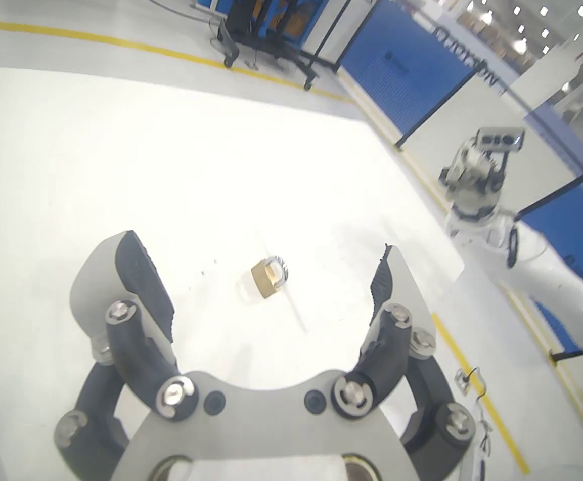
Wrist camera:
closer to camera: the table seen at (109, 148) or the spot at (352, 172)? Tell me briefly. Answer: The table seen at (109, 148) is nearer the lens.
The spot at (499, 427) is it farther from camera than the spot at (81, 52)? Write 1 for yes and 0 for no. Answer: 1
Given the lock seen at (268, 278) and the spot at (534, 257), return the one closer to the camera. Tell me briefly. Answer: It looks like the lock seen at (268, 278) is nearer.
How far apart are the lock seen at (268, 278) and the spot at (332, 139) in real space, point to point? Report lengths in inches. Tell me briefly. Answer: Close to 20.0 inches.
How much distance lies between the table seen at (109, 148) and the spot at (81, 52), point to point? Report lengths in inches. Tell me briefly. Answer: The distance is about 63.4 inches.
At what distance from the camera does the spot at (267, 263) appear? Report lengths in inches. Tell me briefly. Answer: Approximately 11.9 inches.
If I drew a straight line from the spot at (365, 112) to the spot at (534, 257), how long would it be? Report lengths in inches. Tell me briefly. Answer: They're about 135.5 inches apart.
Of the two, the spot at (365, 112) and the spot at (332, 139), which one is farther back? Tell me briefly. Answer: The spot at (365, 112), I'd say.
